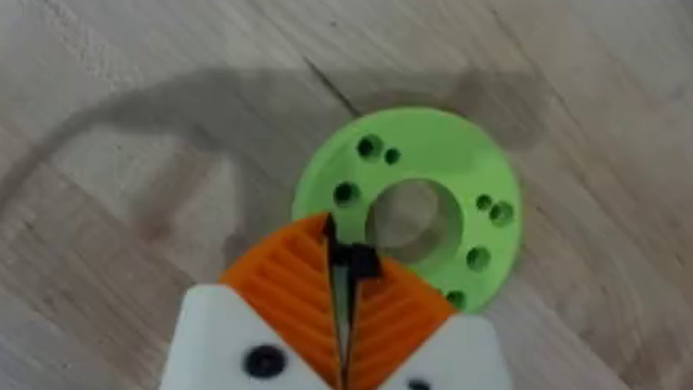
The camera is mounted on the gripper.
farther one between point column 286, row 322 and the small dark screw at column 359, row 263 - The small dark screw at column 359, row 263
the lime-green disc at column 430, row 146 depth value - 21.1 centimeters
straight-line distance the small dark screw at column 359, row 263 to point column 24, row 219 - 12.2 centimeters
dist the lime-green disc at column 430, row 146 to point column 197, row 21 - 9.5 centimeters
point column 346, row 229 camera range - 21.6 centimeters
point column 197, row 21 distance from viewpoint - 20.8 centimeters
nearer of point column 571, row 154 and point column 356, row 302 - Point column 356, row 302
